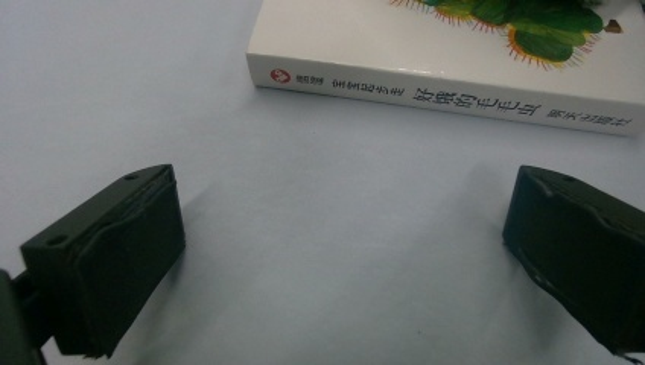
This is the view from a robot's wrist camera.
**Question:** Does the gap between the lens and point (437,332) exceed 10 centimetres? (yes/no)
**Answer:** no

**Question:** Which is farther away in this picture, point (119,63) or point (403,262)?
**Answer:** point (119,63)

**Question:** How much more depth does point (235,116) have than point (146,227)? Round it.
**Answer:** 4 centimetres

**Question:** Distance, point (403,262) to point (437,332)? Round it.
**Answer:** 2 centimetres

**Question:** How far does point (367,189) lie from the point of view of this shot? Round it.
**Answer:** 10 centimetres

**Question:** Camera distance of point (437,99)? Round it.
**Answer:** 11 centimetres

